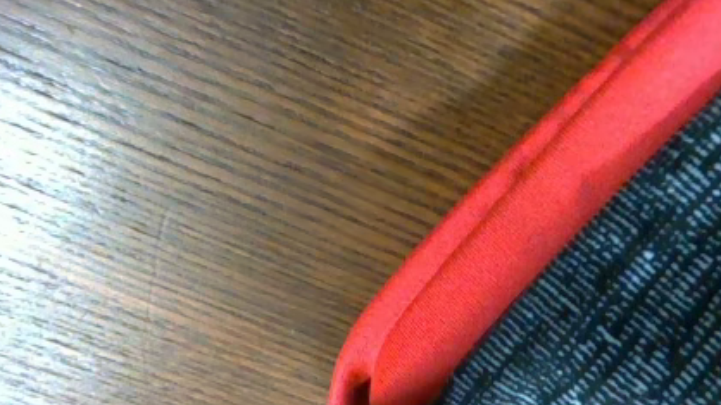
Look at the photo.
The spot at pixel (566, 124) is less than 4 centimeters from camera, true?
No
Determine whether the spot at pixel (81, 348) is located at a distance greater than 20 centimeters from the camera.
No
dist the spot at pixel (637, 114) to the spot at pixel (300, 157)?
4.5 centimeters
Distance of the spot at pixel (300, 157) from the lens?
8.2 centimeters
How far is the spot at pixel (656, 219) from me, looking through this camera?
7.1 centimeters
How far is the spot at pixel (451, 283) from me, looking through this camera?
7.7 centimeters
